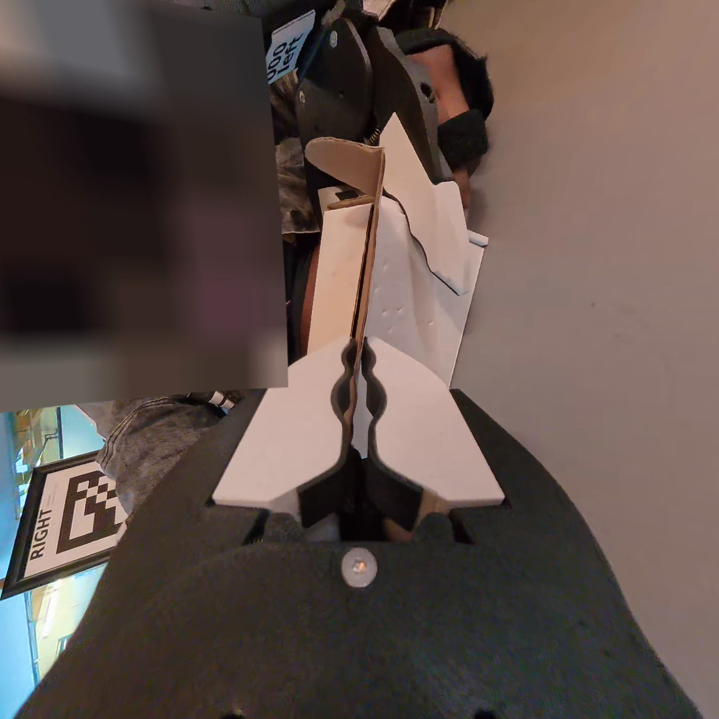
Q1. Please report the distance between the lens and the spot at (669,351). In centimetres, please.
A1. 14.2 cm.

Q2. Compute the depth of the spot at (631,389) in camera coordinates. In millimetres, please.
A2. 153 mm.

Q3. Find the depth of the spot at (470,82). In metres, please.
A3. 0.177 m.

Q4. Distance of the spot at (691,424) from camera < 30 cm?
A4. Yes.

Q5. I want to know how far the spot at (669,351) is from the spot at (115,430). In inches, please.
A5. 16.9 in.

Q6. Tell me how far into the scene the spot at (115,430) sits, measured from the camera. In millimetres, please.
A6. 302 mm.

